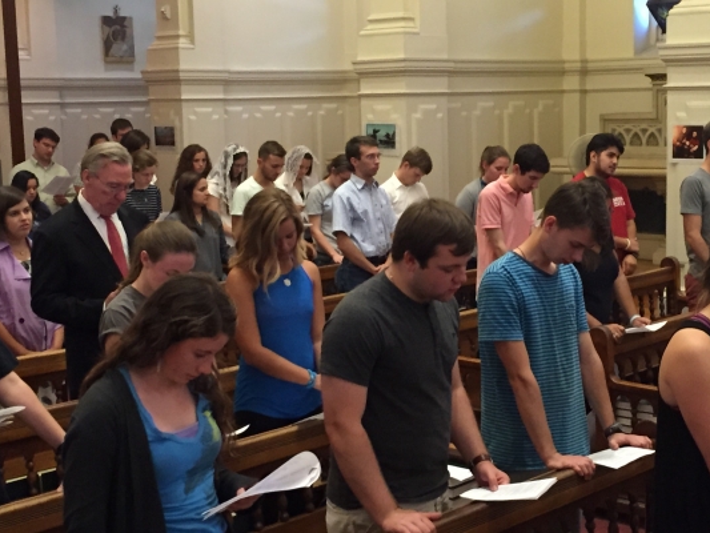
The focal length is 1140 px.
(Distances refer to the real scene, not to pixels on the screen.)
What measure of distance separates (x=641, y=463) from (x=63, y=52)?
1172 centimetres

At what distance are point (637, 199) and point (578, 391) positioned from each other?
9.31 m

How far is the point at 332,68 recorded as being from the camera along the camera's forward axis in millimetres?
12471

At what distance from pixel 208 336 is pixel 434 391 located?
2.34 feet

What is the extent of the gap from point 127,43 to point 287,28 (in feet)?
10.9

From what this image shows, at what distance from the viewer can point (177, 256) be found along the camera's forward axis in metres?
3.60

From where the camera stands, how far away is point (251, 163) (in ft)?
38.8

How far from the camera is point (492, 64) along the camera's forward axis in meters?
12.4

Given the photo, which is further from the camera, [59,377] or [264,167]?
[264,167]

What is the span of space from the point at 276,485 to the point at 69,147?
12.0 metres

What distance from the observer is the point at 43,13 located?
1374 cm

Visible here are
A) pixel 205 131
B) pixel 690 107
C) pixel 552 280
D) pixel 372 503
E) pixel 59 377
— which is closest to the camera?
pixel 372 503

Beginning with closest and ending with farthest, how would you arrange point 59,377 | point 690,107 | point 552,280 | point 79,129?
point 552,280
point 59,377
point 690,107
point 79,129

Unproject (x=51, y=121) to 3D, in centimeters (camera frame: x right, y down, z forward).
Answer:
(-366, -174, 1392)

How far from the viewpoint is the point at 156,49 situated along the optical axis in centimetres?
1113

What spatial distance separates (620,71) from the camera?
13.1 m

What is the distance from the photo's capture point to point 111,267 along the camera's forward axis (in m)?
4.50

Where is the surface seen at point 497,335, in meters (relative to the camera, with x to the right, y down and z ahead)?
(0.43, 0.21, 3.44)

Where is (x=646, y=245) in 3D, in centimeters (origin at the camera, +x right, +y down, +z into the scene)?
(324, -23, 1252)

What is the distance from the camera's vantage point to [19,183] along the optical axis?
8.19 metres

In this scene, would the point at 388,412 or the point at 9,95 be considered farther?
the point at 9,95

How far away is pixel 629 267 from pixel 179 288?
5071 millimetres

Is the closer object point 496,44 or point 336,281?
point 336,281
